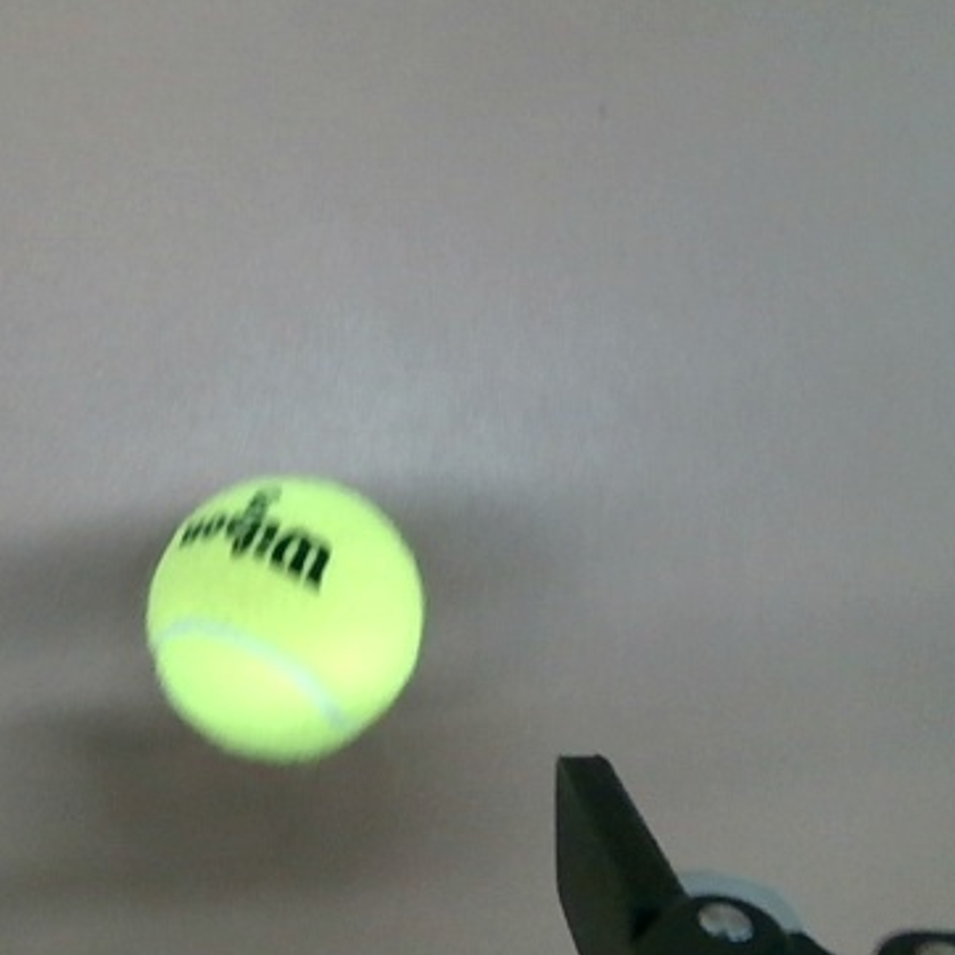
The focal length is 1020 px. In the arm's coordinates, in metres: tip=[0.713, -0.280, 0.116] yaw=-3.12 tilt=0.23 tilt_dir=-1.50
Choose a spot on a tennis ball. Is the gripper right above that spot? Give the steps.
Tennis ball: at (280, 613)
Spot straight below the gripper: (282, 703)
Gap right in the image ≈ 0.000 m
Gap up in the image ≈ 0.022 m
Image right, in the arm's axes = (cos(yaw), sin(yaw)) = (cos(-3.12), sin(-3.12)) = (-1.000, -0.022)
Image up, in the arm's axes = (-sin(yaw), cos(yaw)) = (0.022, -1.000)
Move = gap right × image right + gap up × image up = 0.000 × (-1.000, -0.022) + 0.022 × (0.022, -1.000) = (0.000, -0.022) m
Goal = tip + move = (0.713, -0.280) + (0.000, -0.022) = (0.713, -0.302) m
Length of the move = √(0.000² + (-0.022)²) = 0.022 m
Lined up (within 0.02 m)? 0.022 ≥ 0.02, so no
